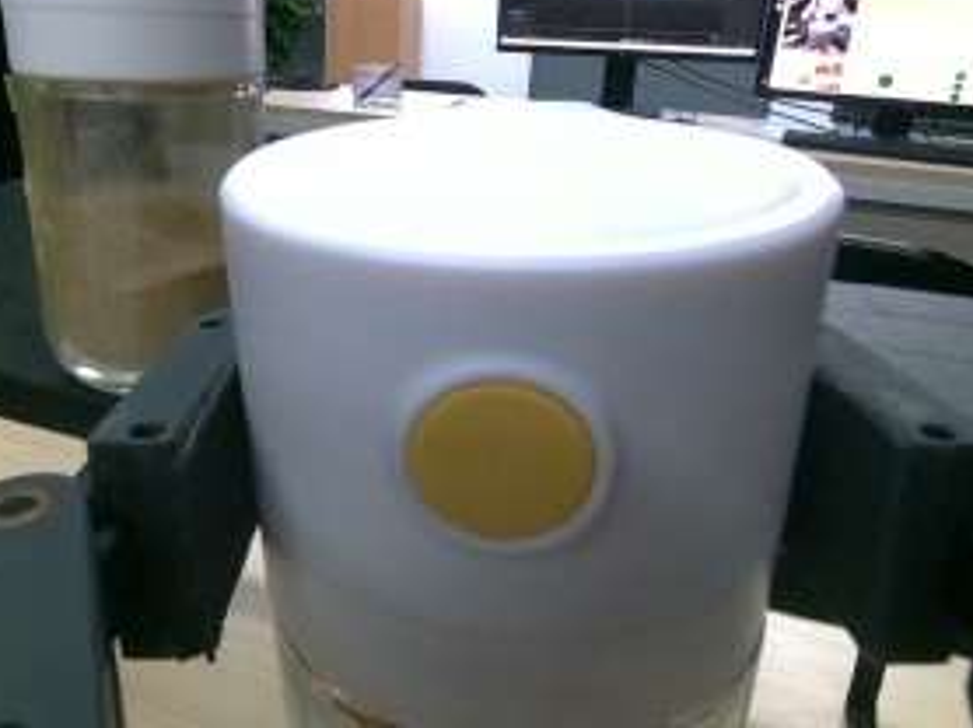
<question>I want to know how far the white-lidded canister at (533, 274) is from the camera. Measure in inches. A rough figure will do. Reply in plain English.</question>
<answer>2 inches from the camera.</answer>
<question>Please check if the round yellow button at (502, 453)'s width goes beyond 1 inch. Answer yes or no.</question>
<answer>no</answer>
